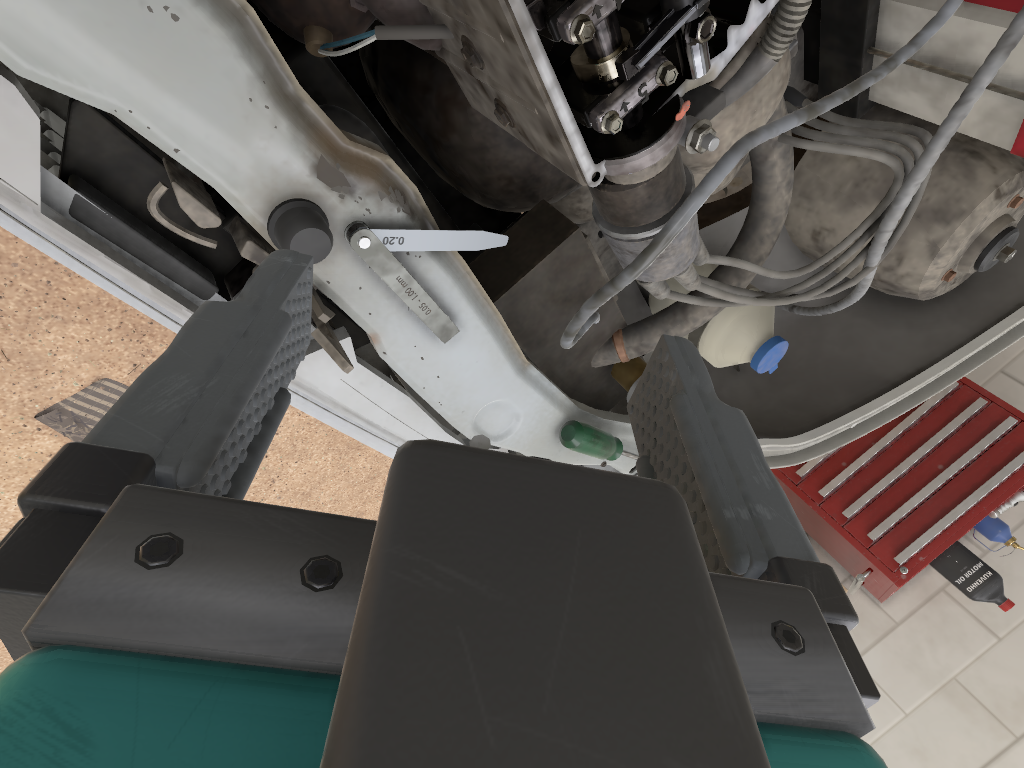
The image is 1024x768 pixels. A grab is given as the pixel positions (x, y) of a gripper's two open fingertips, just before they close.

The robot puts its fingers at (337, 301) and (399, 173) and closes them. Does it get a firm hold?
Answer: No

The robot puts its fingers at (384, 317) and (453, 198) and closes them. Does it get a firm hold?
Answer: Yes

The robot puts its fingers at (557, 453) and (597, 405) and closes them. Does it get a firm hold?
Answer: Yes

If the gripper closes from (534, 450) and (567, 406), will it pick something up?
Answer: No

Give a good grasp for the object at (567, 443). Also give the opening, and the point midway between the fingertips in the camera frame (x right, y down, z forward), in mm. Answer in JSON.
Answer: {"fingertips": [[572, 452], [603, 412]], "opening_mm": 54, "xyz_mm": [75, 49, 556]}

